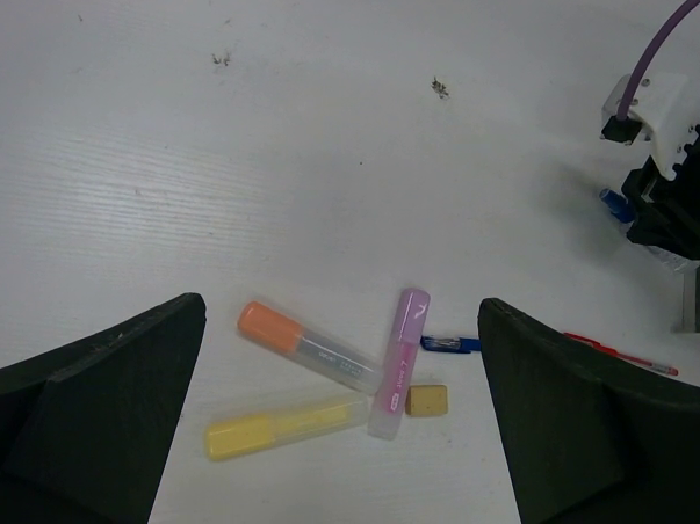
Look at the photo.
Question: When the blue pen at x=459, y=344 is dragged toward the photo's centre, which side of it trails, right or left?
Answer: right

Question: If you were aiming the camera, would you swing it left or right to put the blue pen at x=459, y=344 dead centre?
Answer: right

